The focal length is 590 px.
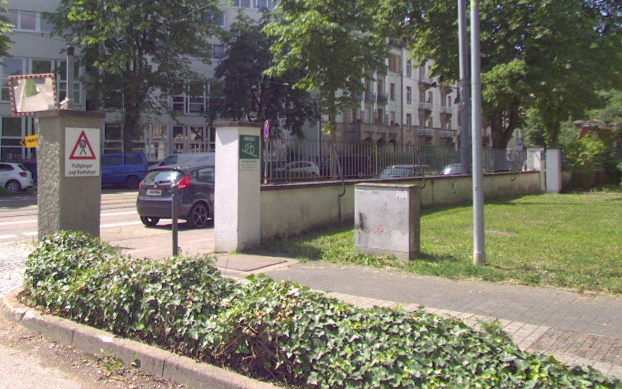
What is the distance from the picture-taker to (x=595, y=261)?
7842mm

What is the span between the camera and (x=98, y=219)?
6321 millimetres

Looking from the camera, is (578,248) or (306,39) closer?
(578,248)

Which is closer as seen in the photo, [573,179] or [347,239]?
[347,239]

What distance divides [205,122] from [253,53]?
296 inches

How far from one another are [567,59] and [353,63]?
1319 cm

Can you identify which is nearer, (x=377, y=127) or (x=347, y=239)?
(x=347, y=239)

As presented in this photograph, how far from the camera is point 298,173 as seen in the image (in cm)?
1035

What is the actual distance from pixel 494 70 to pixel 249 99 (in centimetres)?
1586

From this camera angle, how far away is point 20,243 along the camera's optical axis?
34.5 ft

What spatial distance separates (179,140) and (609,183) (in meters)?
35.9

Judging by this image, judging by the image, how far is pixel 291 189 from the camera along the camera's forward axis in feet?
31.9

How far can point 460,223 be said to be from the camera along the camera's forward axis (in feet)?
39.4

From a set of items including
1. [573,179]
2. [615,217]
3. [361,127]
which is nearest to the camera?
[615,217]

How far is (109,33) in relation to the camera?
27.6 meters

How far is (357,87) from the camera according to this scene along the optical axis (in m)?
19.5

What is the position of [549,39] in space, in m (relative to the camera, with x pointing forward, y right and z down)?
(31.44, 11.83, -7.66)

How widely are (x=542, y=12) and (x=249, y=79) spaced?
18049 mm

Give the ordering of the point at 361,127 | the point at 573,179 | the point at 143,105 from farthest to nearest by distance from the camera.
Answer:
the point at 361,127, the point at 143,105, the point at 573,179

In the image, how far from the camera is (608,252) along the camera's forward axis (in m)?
8.42

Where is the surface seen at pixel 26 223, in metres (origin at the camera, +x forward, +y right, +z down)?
(13.62, -6.98, 0.73)

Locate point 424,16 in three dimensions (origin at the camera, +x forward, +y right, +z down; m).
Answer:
(36.57, 6.76, -10.57)

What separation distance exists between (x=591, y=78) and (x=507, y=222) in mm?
24159
